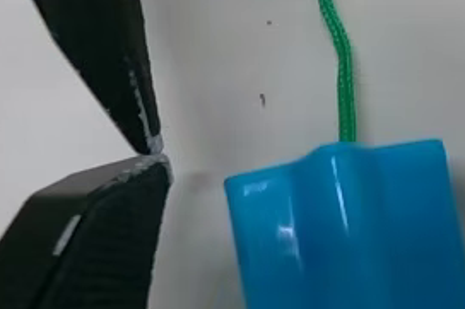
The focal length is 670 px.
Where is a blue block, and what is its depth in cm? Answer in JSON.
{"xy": [351, 248], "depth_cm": 9.2}
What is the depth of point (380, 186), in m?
0.099
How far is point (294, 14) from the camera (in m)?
0.129
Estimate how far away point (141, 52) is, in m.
0.092
